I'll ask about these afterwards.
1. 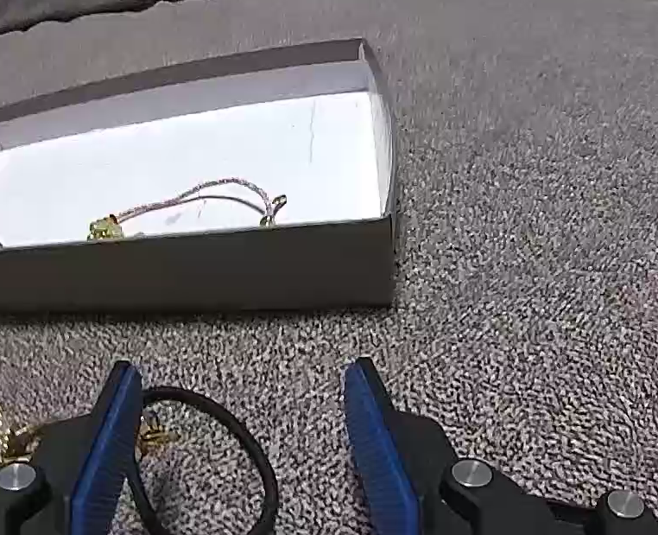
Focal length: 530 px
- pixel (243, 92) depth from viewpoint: 33 cm
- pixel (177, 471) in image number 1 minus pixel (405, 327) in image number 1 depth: -4 cm
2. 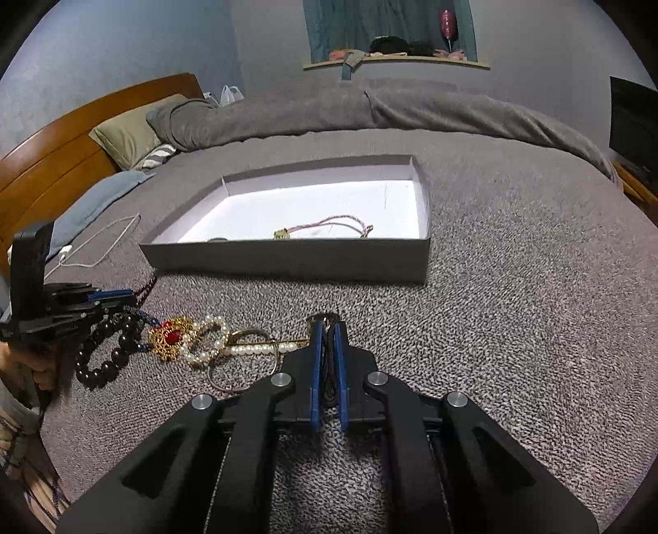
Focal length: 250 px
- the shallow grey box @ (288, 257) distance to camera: 18 cm
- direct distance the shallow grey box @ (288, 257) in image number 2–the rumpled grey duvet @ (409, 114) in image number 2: 61 cm
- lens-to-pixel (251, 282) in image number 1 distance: 18 cm
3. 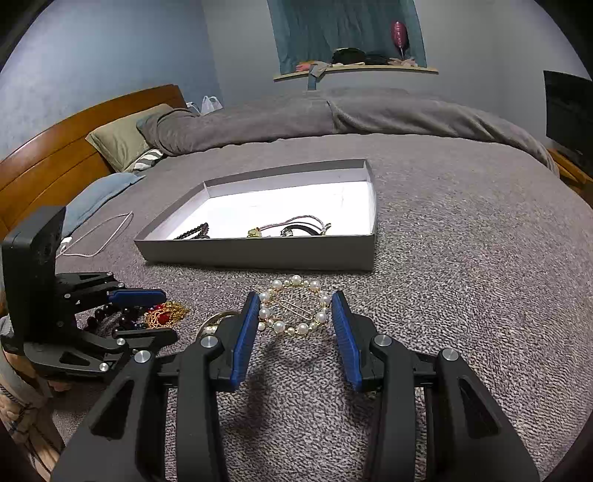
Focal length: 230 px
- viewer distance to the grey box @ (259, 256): 20 cm
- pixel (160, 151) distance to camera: 104 cm
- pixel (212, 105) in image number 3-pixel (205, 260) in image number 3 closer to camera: pixel (205, 260) in image number 3
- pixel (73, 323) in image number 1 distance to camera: 19 cm
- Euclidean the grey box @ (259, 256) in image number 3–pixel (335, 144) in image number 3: 47 cm
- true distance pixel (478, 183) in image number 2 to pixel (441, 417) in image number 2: 32 cm
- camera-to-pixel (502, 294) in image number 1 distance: 18 cm
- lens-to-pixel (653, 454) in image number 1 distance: 12 cm
